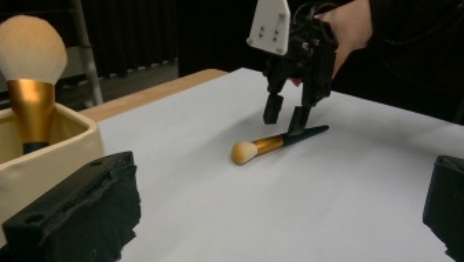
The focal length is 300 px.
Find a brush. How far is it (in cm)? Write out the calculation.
Location: (29, 53)
Opposite edges: (17, 15), (51, 123)
Apparent size = √((51 − 17)² + (123 − 15)²) = 113 px
Physical size ≈ 8.0 cm
Distance = focal length × physical size ÷ apparent size = 300 × 8.0 ÷ 113 = 21.2 cm
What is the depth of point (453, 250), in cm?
8.0
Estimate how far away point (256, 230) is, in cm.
28.5
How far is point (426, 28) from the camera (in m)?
0.345
